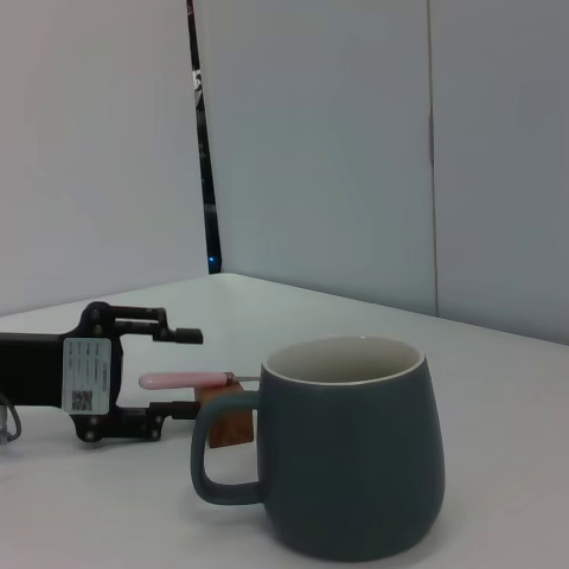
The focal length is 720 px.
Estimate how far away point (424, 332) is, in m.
0.68
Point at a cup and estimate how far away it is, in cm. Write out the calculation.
Pixel: (350, 486)
Edges: (191, 448), (441, 448)
Span in the image = 441 - 191 = 250 px
Real span ~ 12.0 cm
Distance = focal length * real span / span in the image = 720 * 12.0 / 250 = 34.6 cm
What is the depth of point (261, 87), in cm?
89.2
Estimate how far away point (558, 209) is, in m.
0.60
